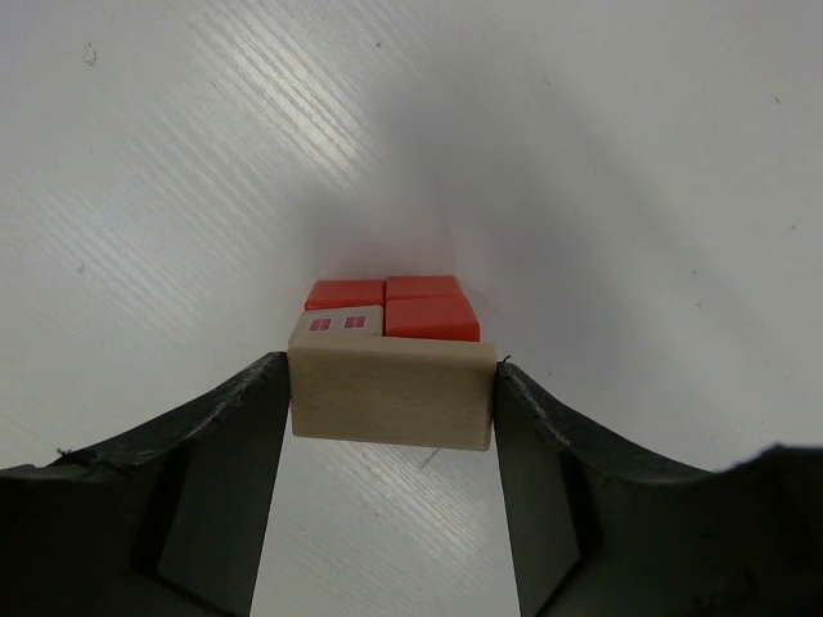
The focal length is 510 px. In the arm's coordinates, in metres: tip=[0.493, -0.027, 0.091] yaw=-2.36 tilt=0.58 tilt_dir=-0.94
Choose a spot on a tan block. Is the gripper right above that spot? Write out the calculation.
Tan block: at (361, 388)
Where the gripper would land: (391, 369)
Gap right in the picture: about -0.008 m
Gap up in the picture: about -0.004 m
Picture right, in the arm's axes = (cos(yaw), sin(yaw)) = (cos(-2.36), sin(-2.36)) = (-0.710, -0.704)
Picture up, in the arm's axes = (-sin(yaw), cos(yaw)) = (0.704, -0.710)
Move = gap right * picture right + gap up * picture up = -0.008 * (-0.710, -0.704) + (-0.004) * (0.704, -0.710) = (0.003, 0.008) m
Goal = tip + move = (0.493, -0.027) + (0.003, 0.008) = (0.496, -0.019) m
Distance to move = sqrt(0.003^2 + 0.008^2) = 0.009 m
Lined up (within 0.02 m)? 0.009 < 0.02, so yes
